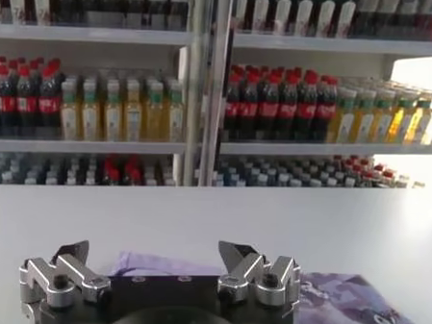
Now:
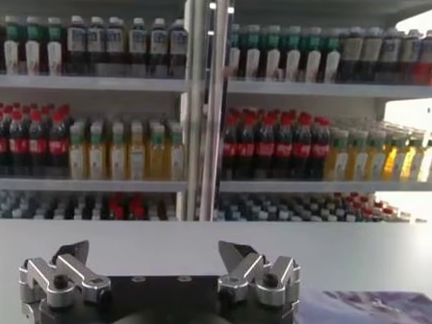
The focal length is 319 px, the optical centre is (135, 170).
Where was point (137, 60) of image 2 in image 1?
[134, 8]
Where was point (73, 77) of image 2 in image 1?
[63, 27]
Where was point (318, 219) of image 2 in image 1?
[318, 183]
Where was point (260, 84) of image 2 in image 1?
[267, 37]
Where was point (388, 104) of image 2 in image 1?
[397, 62]
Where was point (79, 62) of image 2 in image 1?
[69, 10]
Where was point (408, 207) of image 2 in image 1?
[407, 170]
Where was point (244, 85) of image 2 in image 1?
[250, 38]
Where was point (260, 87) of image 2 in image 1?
[266, 42]
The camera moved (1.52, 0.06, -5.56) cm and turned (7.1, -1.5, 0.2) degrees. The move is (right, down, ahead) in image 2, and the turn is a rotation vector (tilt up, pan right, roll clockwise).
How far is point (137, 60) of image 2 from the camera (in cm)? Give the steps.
Same point in image 1: (134, 8)
Lens distortion: small
With the camera's turn undone = (134, 8) rotated by (-7.1, 1.5, -0.2) degrees = (142, 55)
Shift in x = 142 - 137 = 5 px, too small to triangulate
Estimated depth ≈ 111.0 cm
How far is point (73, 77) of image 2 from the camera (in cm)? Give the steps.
Same point in image 1: (63, 27)
Lens distortion: small
With the camera's turn undone = (63, 27) rotated by (-7.1, 1.5, -0.2) degrees = (74, 73)
Shift in y = 73 - 77 = -4 px, too small to triangulate
Estimated depth ≈ 107.4 cm
